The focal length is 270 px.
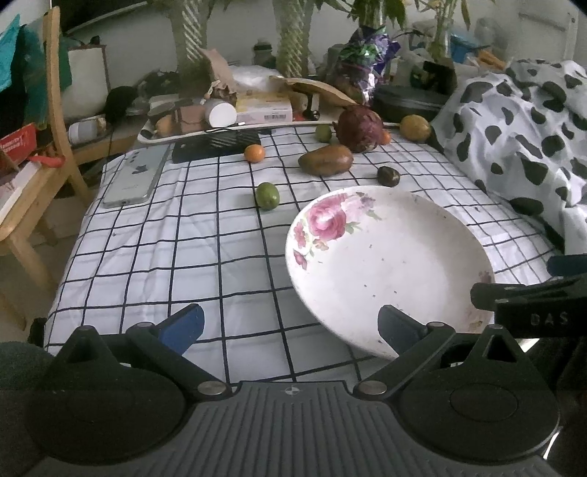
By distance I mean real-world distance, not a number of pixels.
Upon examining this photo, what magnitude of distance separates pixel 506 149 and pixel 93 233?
678 millimetres

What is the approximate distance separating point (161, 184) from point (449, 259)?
378 millimetres

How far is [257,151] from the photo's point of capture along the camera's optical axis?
38.0cm

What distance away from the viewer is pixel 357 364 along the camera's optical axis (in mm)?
188

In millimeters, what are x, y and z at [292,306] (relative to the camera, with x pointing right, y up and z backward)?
(1, -52, -223)

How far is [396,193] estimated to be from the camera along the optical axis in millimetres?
294

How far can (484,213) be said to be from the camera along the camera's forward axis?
32.6cm

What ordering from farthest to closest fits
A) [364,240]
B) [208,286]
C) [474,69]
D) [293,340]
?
[474,69] > [364,240] > [208,286] > [293,340]

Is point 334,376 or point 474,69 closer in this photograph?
point 334,376

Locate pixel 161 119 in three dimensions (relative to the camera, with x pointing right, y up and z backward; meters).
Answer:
(-0.244, 0.235, -0.432)

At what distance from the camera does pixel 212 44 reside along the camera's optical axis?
0.83 m

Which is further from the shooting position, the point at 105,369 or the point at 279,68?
the point at 279,68

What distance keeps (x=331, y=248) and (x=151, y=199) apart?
0.802ft

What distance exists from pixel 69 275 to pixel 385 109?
2.014ft

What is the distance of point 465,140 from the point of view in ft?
1.33

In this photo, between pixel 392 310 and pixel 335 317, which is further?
pixel 335 317

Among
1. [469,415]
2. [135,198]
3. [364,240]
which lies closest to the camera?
[469,415]

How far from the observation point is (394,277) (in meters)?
0.24

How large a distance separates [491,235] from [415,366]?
32.5 cm

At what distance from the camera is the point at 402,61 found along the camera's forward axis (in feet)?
1.98

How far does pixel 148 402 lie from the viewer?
0.05m

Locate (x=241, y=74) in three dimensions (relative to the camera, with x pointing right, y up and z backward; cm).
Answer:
(-11.0, 37.2, -51.0)

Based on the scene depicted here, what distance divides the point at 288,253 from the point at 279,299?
0.132 feet
